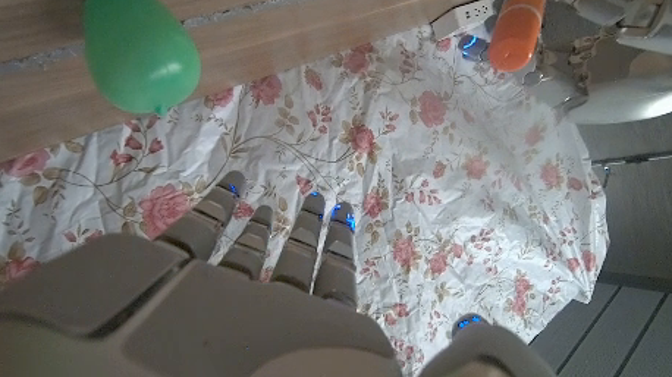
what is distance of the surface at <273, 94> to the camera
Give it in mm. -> 610 mm
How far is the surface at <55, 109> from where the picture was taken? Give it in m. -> 0.340 m
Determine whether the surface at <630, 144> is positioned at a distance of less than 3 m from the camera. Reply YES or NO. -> YES
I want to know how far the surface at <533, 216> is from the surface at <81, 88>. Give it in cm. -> 98.0 cm
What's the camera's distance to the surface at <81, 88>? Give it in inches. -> 12.8 in
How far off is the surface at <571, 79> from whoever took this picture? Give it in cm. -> 26.9 cm
